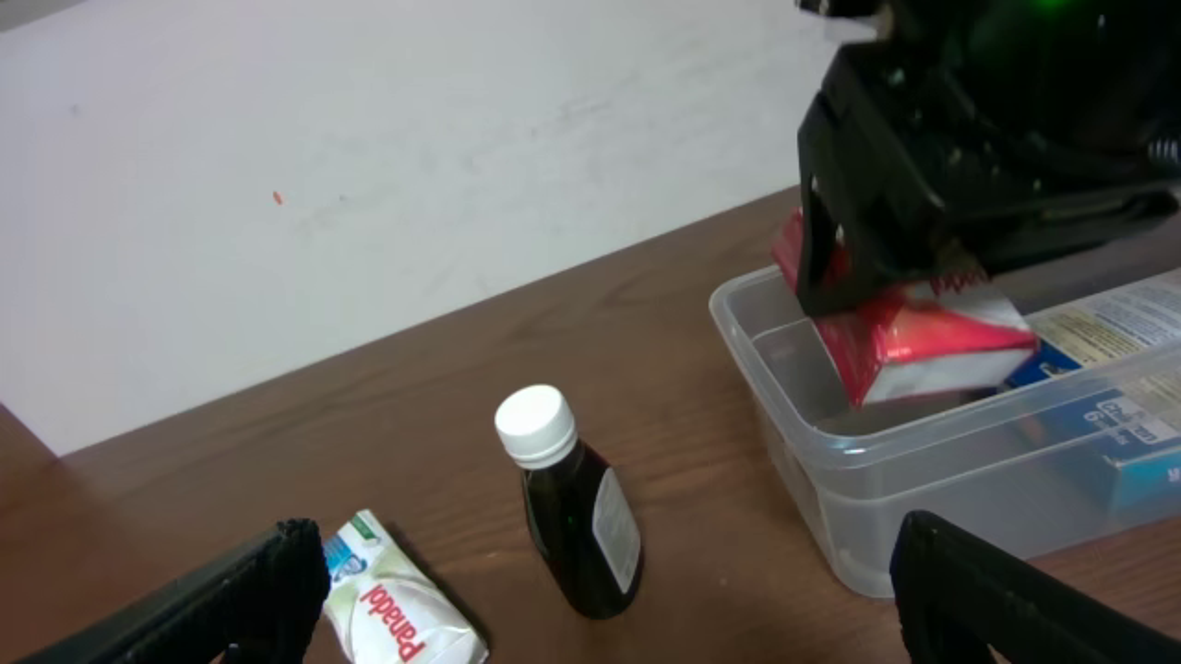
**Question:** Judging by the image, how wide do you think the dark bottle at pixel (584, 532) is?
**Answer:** 4.4 cm

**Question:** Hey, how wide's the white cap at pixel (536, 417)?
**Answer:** 2.9 cm

